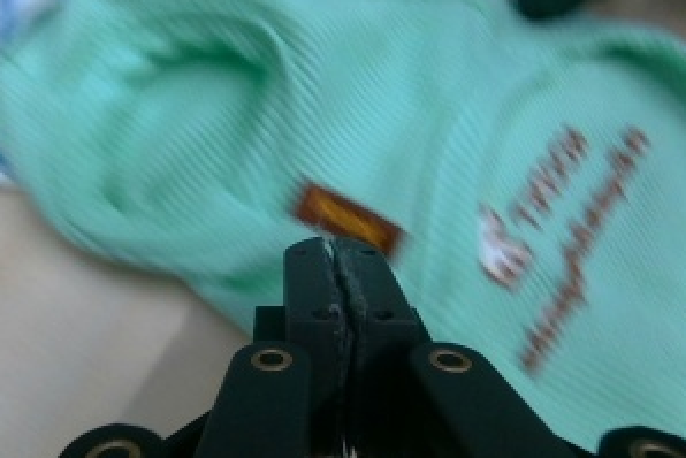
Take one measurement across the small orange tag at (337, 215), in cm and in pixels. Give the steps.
Physical size ≈ 2.5 cm
Edges: (297, 197), (400, 243)
Size in the image = √((400 - 297)² + (243 - 197)²) = 113 px
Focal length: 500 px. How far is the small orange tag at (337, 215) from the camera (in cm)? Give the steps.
Depth = focal length × physical size / size in the image = 500 × 2.5 / 113 = 11.1 cm
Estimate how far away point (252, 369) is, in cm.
6.9
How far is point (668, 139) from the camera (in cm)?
16.0
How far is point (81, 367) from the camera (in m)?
0.121
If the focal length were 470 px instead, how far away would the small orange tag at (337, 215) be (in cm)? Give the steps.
Depth = focal length × physical size / size in the image = 470 × 2.5 / 113 = 10.4 cm
